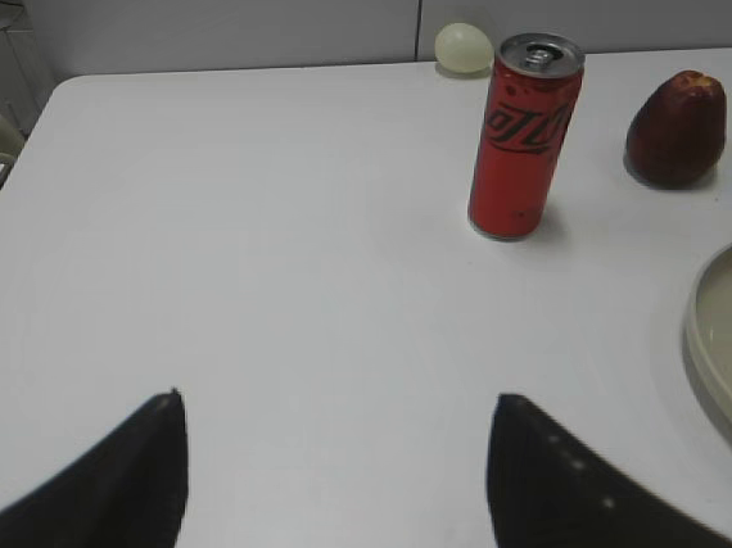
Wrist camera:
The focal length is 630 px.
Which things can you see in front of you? I can see a red can, a dark red fruit-like object, a pale round object and part of a light-coloured dish on a white table.
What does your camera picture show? It shows a white table with a red can and a few other items on it, seen from above my two dark gripper fingers.
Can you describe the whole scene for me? I'm looking down at a white tabletop that is mostly empty on the left. A red can stands toward the back with a pale round object behind it, and a dark reddish fruit-like object sits to its right. Part of a light-coloured dish shows at the right edge, and the dark fingers of my gripper are at the bottom.
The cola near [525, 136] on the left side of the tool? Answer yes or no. No
